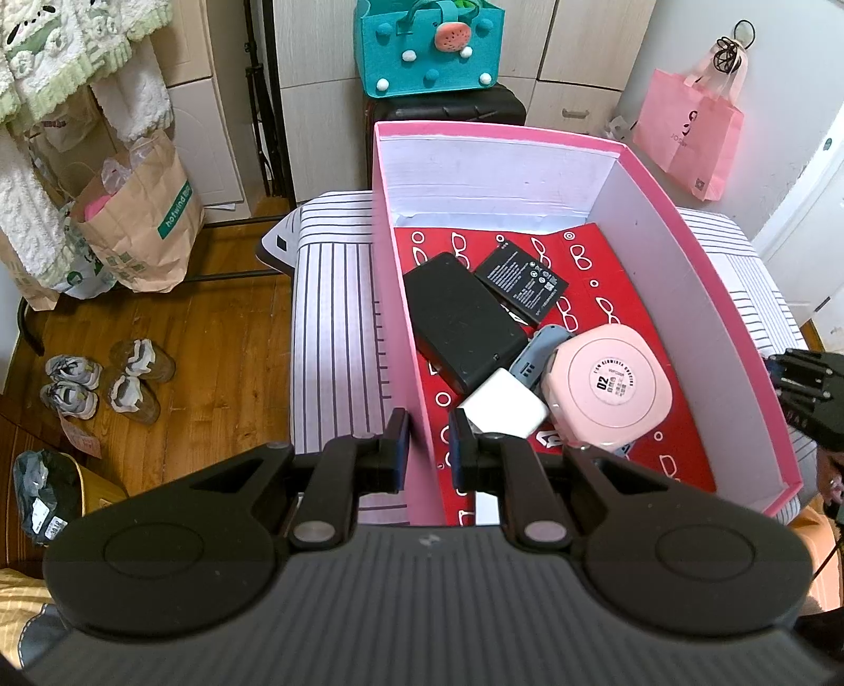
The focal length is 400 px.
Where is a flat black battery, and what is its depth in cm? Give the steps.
Location: (523, 280)
Edges: (489, 255), (553, 307)
Size in the image = √((553 − 489)² + (307 − 255)²) = 82 px
Real size ≈ 6.5 cm
Distance = focal length × real size ÷ size in the image = 400 × 6.5 ÷ 82 = 31.7 cm
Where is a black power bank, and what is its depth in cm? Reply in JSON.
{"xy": [459, 322], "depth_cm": 26.0}
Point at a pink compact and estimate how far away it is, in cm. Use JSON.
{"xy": [612, 386], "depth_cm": 21.1}
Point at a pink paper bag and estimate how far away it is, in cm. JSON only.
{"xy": [691, 132], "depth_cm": 74.9}
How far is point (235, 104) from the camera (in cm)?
91.4
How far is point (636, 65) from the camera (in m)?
0.93
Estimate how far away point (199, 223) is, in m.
0.94
